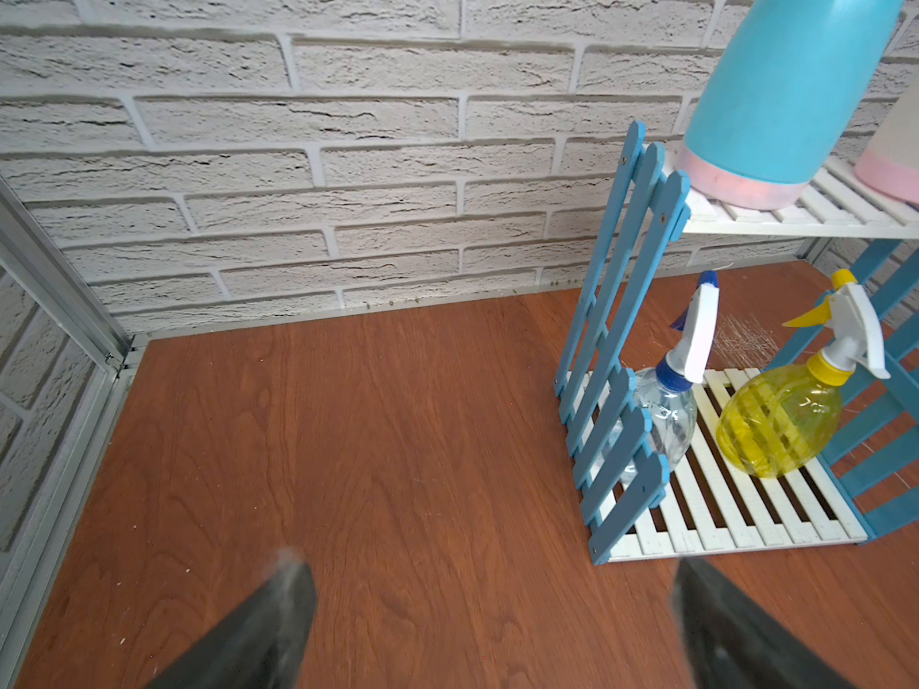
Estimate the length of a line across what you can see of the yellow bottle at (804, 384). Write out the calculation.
Physical size ~ 19.1 cm
Edge pixels: (733, 464), (873, 309)
Size in pixels = sqrt((873 - 733)**2 + (464 - 309)**2) = 209 px
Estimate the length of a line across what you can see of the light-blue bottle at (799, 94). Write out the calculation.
Physical size ~ 7.7 cm
Edge pixels: (723, 55), (848, 120)
Size in pixels = sqrt((848 - 723)**2 + (120 - 55)**2) = 141 px
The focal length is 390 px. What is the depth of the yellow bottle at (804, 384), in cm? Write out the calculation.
Depth = focal length * physical size / size in pixels = 390 * 19.1 / 209 = 35.6 cm
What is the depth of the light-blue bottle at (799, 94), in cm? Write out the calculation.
Depth = focal length * physical size / size in pixels = 390 * 7.7 / 141 = 21.3 cm
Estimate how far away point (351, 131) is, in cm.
43.3
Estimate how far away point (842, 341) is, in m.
0.341
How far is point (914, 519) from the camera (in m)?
0.354
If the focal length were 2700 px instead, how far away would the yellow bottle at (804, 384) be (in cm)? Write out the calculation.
Depth = focal length * physical size / size in pixels = 2700 * 19.1 / 209 = 246.7 cm
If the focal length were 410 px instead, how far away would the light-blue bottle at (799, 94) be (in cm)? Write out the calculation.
Depth = focal length * physical size / size in pixels = 410 * 7.7 / 141 = 22.4 cm
